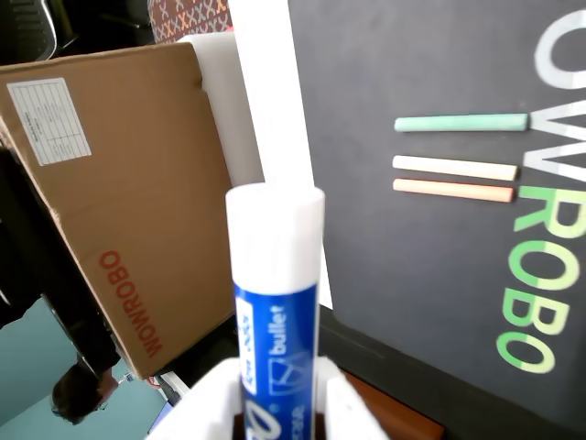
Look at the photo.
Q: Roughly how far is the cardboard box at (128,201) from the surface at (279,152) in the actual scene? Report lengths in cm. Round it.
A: Roughly 18 cm.
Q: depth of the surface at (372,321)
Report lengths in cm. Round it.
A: It's roughly 36 cm from the lens.
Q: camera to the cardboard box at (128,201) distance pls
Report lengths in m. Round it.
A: I'd say 0.37 m.
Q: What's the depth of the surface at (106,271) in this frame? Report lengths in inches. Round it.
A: Somewhere near 14 in.
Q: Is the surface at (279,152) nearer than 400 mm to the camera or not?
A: Yes.
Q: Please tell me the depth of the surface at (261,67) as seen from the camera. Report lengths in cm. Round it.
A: 31 cm, roughly.
